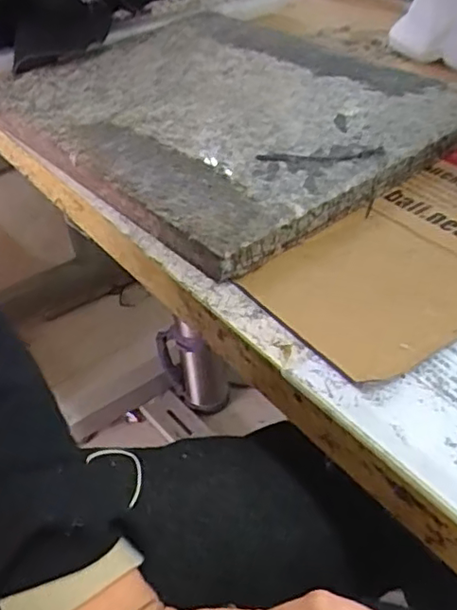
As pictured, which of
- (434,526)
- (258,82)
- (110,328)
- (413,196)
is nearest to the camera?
(434,526)

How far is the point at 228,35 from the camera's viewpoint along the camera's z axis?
69.7 cm

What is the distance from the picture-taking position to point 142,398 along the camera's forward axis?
1.278 meters

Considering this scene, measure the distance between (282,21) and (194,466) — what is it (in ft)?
1.915

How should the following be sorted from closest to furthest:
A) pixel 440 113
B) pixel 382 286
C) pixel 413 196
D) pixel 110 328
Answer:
pixel 382 286 < pixel 413 196 < pixel 440 113 < pixel 110 328

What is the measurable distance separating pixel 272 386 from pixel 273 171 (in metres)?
0.170

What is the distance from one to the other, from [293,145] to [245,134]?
0.157 feet

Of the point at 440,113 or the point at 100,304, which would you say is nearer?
the point at 440,113

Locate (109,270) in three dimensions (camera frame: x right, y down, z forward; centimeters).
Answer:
(-30.5, -8.8, 156.6)

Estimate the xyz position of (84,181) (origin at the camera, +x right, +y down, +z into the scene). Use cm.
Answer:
(-11.7, -10.0, 50.0)

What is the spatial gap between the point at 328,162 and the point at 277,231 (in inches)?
3.68

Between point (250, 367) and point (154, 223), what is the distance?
13.0 centimetres

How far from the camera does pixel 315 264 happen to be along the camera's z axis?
0.405 metres

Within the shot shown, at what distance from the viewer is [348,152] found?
0.460 meters

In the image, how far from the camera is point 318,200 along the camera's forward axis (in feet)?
1.369

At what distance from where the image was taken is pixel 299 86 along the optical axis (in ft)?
1.843

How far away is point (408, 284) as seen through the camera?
0.374 metres

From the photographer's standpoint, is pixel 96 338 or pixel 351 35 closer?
pixel 351 35

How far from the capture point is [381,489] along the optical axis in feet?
0.995

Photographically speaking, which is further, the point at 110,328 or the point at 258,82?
the point at 110,328

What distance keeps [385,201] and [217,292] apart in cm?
15.1

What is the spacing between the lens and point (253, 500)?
38.0cm

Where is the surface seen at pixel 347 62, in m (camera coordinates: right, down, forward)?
(0.113, -0.229, 0.583)
